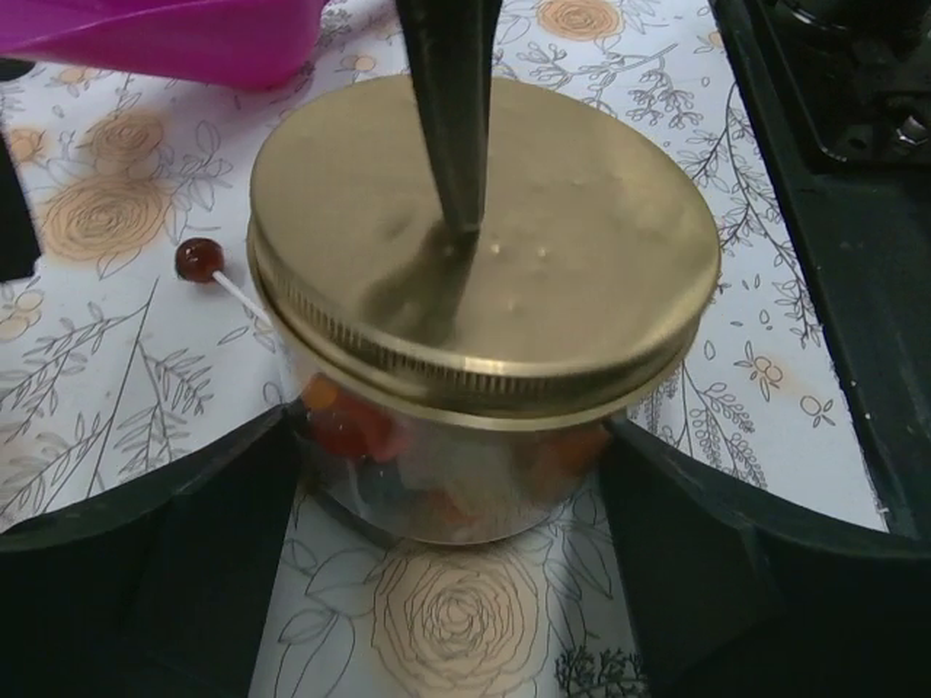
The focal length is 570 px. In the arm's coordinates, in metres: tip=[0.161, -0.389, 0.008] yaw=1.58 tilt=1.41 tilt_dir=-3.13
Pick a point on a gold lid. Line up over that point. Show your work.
Gold lid: pixel (538, 326)
Going straight down, the gripper lands at: (448, 423)
Gap right in the image ≈ 0.011 m
Gap up in the image ≈ -0.015 m (measured in the arm's xy plane; from this camera angle, the point appears above the landing spot)
Image right, in the arm's axes = (cos(yaw), sin(yaw)) = (cos(1.58), sin(1.58)) = (-0.009, 1.000)
Image up, in the arm's axes = (-sin(yaw), cos(yaw)) = (-1.000, -0.009)
Move = gap right × image right + gap up × image up = 0.011 × (-0.009, 1.000) + (-0.015) × (-1.000, -0.009) = (0.015, 0.011) m
Target = tip + move = (0.161, -0.389) + (0.015, 0.011) = (0.176, -0.378) m
Distance to move = √(0.015² + 0.011²) = 0.019 m
Lined up before moving (within 0.02 m)? 0.019 < 0.02, so yes
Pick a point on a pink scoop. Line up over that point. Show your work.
Pink scoop: pixel (243, 44)
Going straight down, the gripper lands at: (448, 423)
Gap right in the image ≈ -0.074 m
Gap up in the image ≈ 0.132 m
Image right, in the arm's axes = (cos(yaw), sin(yaw)) = (cos(1.58), sin(1.58)) = (-0.009, 1.000)
Image up, in the arm's axes = (-sin(yaw), cos(yaw)) = (-1.000, -0.009)
Move = gap right × image right + gap up × image up = -0.074 × (-0.009, 1.000) + 0.132 × (-1.000, -0.009) = (-0.131, -0.075) m
Target = tip + move = (0.161, -0.389) + (-0.131, -0.075) = (0.030, -0.464) m
Distance to move = √((-0.131)² + (-0.075)²) = 0.151 m
Lined up before moving (within 0.02 m)? 0.151 ≥ 0.02, so no
